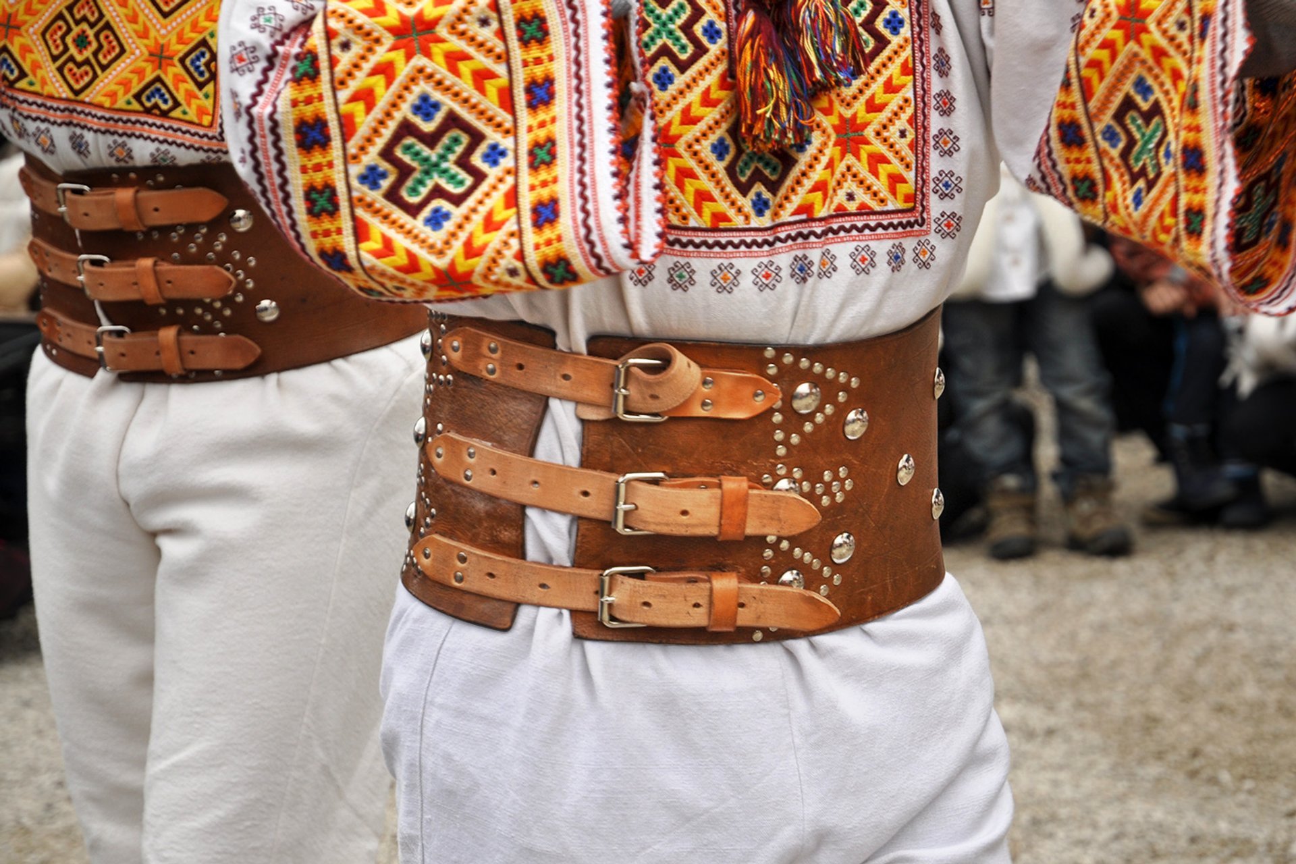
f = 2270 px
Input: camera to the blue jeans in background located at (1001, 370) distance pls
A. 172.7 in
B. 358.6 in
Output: A
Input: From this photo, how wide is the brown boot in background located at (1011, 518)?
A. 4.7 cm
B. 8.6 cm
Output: B
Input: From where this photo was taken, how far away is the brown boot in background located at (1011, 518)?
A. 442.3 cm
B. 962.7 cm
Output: A
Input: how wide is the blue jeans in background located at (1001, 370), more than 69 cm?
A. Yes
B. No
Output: B
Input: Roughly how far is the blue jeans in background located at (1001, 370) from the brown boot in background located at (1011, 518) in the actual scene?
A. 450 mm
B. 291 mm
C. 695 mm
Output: B
